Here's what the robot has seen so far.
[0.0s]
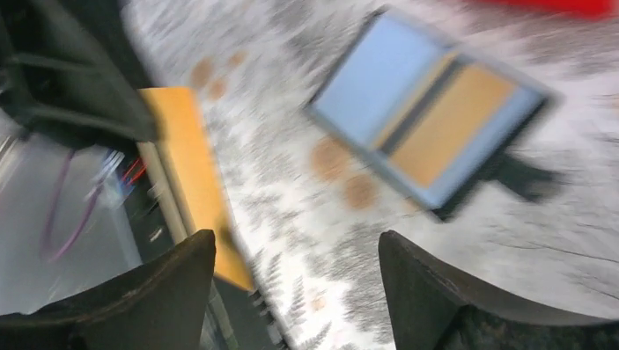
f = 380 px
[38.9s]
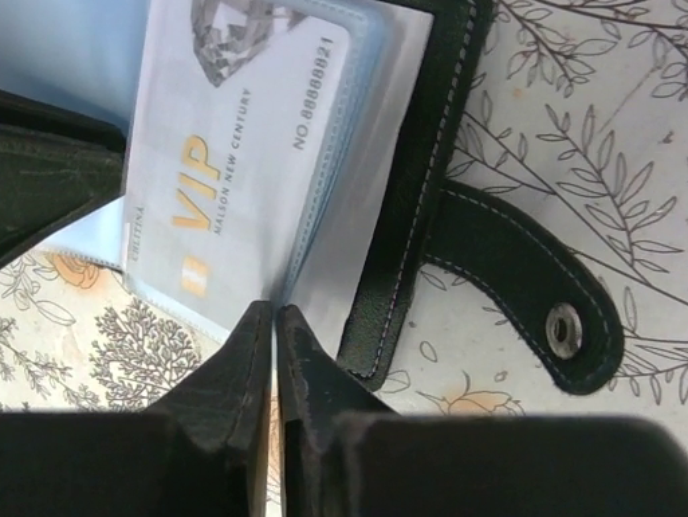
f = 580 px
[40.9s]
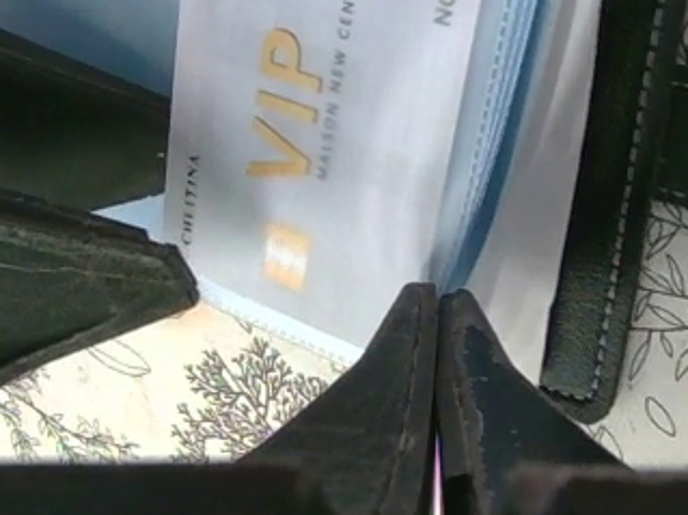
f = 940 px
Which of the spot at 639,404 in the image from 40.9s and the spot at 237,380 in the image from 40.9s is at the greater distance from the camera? the spot at 237,380 in the image from 40.9s
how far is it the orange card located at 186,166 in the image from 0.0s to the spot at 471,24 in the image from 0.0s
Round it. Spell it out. twenty-three centimetres
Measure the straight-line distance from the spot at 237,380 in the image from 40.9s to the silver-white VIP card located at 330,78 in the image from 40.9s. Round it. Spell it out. eight centimetres
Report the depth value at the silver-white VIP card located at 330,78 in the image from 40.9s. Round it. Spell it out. fifteen centimetres
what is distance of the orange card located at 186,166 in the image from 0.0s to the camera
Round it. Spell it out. fifteen centimetres
